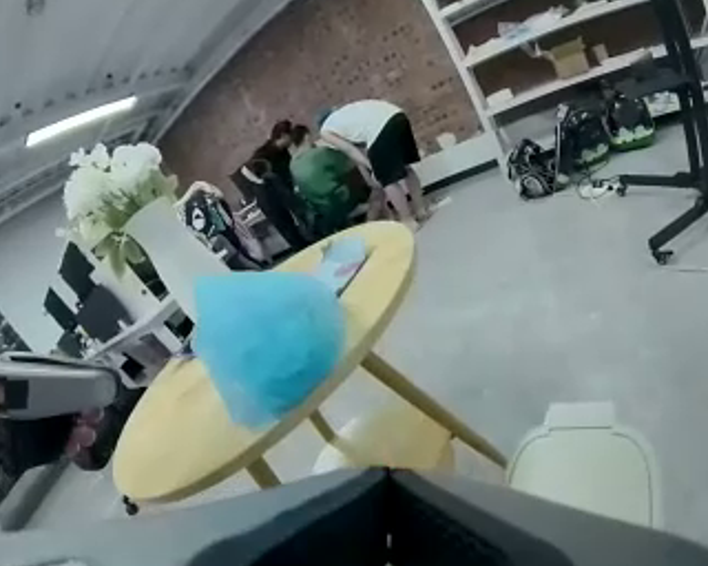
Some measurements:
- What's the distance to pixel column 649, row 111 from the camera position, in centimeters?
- 171.3 centimeters
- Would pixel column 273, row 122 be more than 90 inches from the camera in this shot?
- yes
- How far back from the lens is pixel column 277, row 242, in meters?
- 4.785 meters
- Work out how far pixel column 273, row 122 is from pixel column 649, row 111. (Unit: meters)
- 3.726 meters
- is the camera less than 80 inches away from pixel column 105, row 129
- no
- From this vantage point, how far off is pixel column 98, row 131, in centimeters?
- 348.3 centimeters
